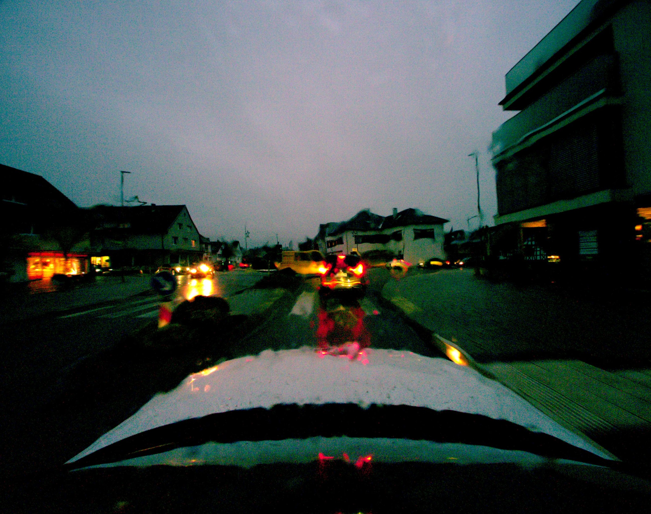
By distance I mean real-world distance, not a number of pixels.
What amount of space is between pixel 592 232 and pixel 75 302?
19.3m

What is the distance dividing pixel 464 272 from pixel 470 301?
454 inches

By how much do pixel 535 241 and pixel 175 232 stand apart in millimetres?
49838

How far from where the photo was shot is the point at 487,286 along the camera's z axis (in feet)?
32.0

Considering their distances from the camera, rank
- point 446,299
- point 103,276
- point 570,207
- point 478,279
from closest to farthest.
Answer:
point 446,299, point 570,207, point 478,279, point 103,276

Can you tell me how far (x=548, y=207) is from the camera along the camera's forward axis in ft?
33.0

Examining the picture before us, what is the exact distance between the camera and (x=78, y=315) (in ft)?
22.1

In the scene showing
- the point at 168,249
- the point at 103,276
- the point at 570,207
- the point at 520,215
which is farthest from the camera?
the point at 168,249

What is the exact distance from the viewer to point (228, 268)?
1459 inches

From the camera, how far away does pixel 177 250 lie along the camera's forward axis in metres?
42.9

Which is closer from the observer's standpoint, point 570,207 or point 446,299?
point 446,299

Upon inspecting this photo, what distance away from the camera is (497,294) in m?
7.79

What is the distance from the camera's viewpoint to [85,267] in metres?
28.2

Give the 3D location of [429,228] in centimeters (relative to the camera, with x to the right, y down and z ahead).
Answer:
(1731, -468, 4244)

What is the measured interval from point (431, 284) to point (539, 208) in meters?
5.53

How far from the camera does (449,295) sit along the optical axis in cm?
844

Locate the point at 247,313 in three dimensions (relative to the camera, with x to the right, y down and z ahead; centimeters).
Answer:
(-216, 150, 634)

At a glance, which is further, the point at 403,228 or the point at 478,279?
the point at 403,228

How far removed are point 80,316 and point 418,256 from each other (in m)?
41.8

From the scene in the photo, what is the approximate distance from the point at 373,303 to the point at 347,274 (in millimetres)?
1560

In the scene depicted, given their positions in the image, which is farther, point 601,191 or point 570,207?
point 570,207

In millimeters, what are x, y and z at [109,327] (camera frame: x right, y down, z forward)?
(-5100, 1634, 5624)

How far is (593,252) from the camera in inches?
354
